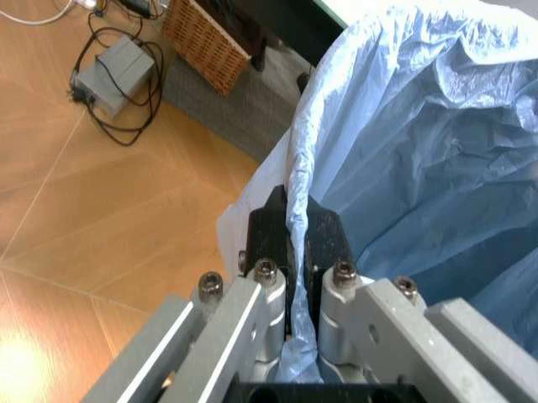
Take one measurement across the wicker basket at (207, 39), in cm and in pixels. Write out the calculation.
True size ≈ 16.8 cm
Opposite edges: (186, 60), (220, 27)
Size in pixels = √((220 − 186)² + (60 − 27)²) = 47 px
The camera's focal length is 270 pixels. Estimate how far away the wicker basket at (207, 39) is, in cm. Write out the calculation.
Distance = focal length × true size ÷ size in pixels = 270 × 16.8 ÷ 47 = 96.5 cm
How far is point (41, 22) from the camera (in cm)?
89.7
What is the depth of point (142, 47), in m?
1.058
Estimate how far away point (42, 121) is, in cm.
78.5
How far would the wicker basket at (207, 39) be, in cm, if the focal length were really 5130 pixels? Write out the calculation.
Distance = focal length × true size ÷ size in pixels = 5130 × 16.8 ÷ 47 = 1833.7 cm
